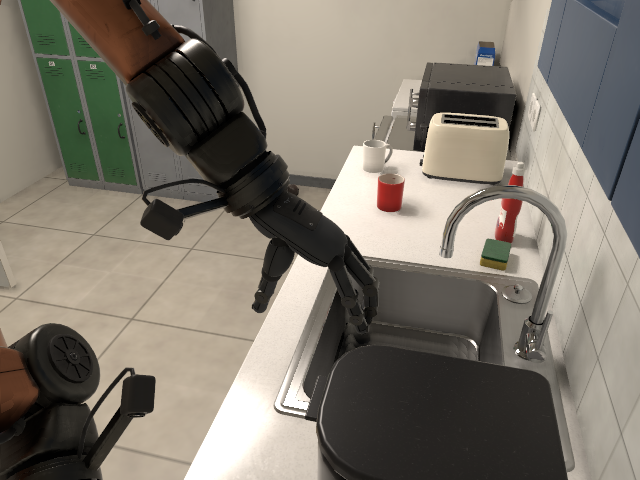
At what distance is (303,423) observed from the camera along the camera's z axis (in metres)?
0.889

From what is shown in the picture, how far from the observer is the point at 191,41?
1.288 feet

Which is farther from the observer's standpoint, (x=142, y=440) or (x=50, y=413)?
(x=142, y=440)

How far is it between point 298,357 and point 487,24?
267.6 centimetres

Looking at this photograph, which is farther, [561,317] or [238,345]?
[238,345]

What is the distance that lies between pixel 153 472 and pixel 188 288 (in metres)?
1.081

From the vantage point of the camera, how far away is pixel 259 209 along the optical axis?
1.367ft

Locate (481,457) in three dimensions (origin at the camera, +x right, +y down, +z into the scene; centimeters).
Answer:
(15.0, 20.2, 47.7)

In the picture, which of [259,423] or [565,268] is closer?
[259,423]

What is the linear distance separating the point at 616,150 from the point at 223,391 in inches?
81.20

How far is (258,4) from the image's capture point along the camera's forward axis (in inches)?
127.48

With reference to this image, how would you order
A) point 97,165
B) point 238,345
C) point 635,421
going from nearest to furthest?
point 635,421
point 238,345
point 97,165

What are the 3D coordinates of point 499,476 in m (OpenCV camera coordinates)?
(0.161, 0.212, 0.460)

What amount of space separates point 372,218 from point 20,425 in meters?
1.240

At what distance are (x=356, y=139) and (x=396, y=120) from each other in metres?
1.076

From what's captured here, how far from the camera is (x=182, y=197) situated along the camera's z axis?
359.3 cm

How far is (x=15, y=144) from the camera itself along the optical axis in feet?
11.800

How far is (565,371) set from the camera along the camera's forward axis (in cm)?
99.9

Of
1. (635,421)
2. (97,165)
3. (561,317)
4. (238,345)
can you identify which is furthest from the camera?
(97,165)

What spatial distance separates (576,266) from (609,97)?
83.3 cm

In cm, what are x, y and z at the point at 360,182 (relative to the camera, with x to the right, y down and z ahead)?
(13.7, -19.4, 173.1)

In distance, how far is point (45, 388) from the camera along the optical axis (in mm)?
364

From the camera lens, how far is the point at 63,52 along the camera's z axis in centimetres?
322.7
